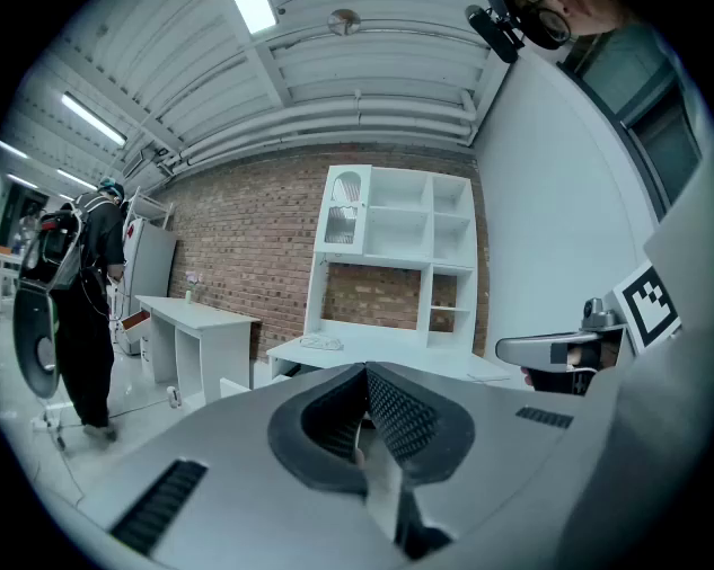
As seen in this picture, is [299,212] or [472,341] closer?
[472,341]

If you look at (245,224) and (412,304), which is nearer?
(412,304)

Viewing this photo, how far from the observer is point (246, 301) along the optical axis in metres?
1.322

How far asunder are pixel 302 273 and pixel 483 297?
145.9cm

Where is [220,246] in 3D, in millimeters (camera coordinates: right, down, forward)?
(-1341, -380, 1393)

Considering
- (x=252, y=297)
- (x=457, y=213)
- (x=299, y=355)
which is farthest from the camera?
(x=252, y=297)

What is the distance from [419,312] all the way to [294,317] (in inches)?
36.35

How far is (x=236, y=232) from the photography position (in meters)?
1.388

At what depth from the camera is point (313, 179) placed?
1.371 metres

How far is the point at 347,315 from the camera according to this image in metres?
1.241

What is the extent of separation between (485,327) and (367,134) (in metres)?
2.020

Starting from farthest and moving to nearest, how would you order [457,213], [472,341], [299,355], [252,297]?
[252,297] > [457,213] > [472,341] > [299,355]

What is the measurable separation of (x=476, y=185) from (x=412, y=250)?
3.294 feet

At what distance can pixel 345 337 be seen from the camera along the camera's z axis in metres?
1.026

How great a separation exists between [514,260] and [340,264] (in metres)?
1.272

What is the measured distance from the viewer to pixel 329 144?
1.401 metres

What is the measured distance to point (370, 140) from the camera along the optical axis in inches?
53.79

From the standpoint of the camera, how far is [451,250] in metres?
1.125

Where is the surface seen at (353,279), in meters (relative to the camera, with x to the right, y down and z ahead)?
(-0.025, -0.038, 1.261)

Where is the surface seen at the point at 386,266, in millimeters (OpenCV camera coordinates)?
(202, -129, 1157)

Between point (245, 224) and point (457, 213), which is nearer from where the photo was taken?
point (457, 213)

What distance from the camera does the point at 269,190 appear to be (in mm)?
1398

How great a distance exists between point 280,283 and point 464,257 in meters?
1.373
